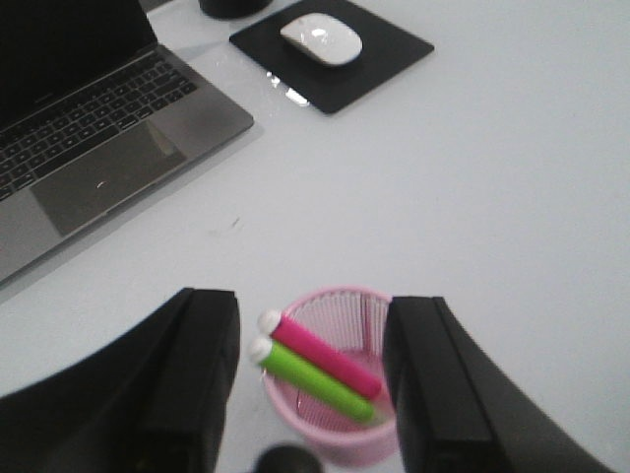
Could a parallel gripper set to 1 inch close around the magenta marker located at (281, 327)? Yep.
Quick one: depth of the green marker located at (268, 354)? Roughly 9.7 inches.
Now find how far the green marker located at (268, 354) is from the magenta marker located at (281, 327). Roughly 0.7 inches.
